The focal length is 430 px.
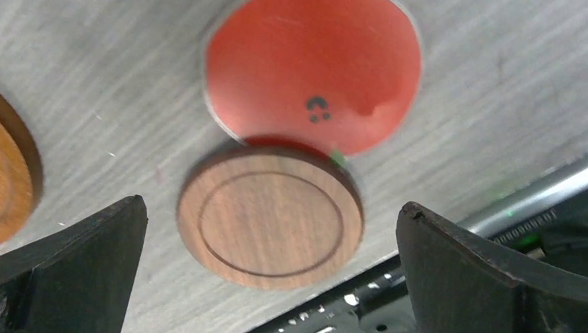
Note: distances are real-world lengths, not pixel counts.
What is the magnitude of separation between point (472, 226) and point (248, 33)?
0.141m

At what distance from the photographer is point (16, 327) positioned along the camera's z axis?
0.248 feet

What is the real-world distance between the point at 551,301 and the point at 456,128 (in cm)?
12.7

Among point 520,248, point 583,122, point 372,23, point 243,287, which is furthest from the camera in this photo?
point 243,287

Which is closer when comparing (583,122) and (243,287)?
(583,122)

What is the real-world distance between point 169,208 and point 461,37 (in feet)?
0.495

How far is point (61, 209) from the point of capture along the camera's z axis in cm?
21.4

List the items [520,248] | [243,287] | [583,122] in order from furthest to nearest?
1. [243,287]
2. [520,248]
3. [583,122]

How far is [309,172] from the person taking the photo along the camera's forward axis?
0.627 feet

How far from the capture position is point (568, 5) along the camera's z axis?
0.158 metres

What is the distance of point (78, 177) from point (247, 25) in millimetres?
111

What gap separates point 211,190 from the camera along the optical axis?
7.73 inches

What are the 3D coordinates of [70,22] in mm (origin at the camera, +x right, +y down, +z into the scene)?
(-86, -56, 162)

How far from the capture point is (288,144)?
0.190 meters

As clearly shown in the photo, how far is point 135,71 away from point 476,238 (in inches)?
5.48

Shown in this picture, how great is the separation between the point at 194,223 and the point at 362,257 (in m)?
0.089

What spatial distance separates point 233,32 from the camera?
163 mm

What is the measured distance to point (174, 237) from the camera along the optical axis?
0.223 metres

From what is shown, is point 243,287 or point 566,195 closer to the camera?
point 566,195

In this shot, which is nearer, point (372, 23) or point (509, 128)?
point (372, 23)

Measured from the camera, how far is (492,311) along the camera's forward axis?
0.087 metres

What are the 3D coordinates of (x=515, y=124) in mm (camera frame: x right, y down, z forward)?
(94, -18, 185)

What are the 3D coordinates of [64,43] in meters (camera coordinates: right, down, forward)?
(-0.091, -0.049, 0.166)
